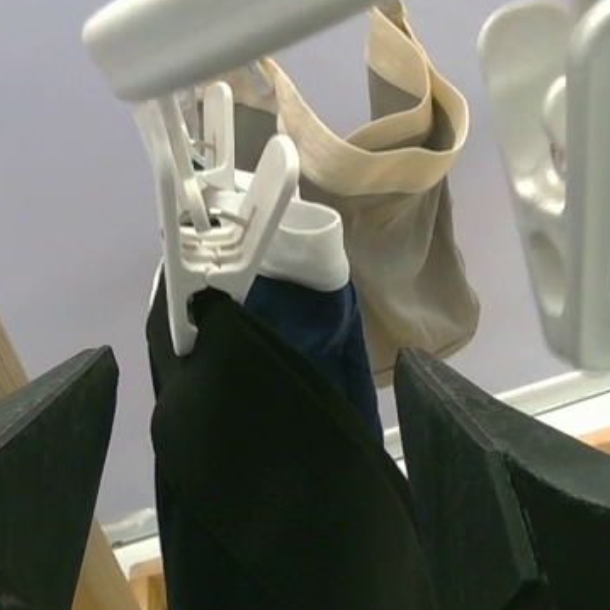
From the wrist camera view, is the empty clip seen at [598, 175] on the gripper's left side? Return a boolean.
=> false
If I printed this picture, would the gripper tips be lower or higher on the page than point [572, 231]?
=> lower
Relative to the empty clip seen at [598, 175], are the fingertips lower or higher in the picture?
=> lower
